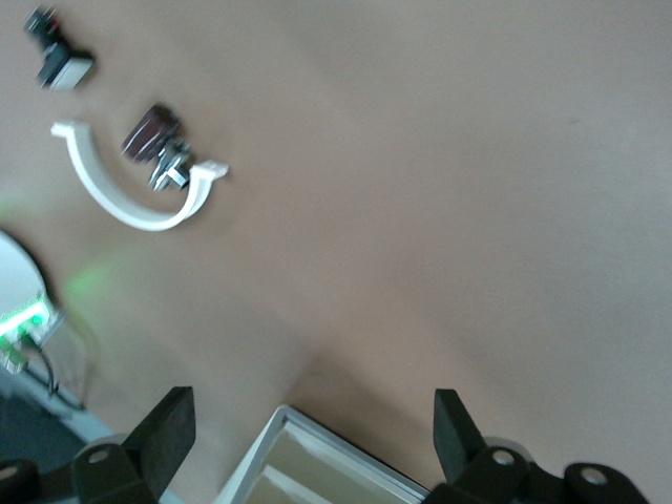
Query: Is the gripper currently to the right of the curved white clip, so that it must move left?
Result: yes
Query: Along the gripper's forward direction, how far do the fingertips have left to the curved white clip? (Unit: cm) Answer in a sentence.
Result: Along the tool axis, the curved white clip sits beyond the tool tip by 29.4 cm.
Query: Looking through the wrist camera, do I go up or down to face the curved white clip head-on? Answer in a sentence.
Result: Judging by the wrist camera, the tool tip reaches alignment with the curved white clip by moving up.
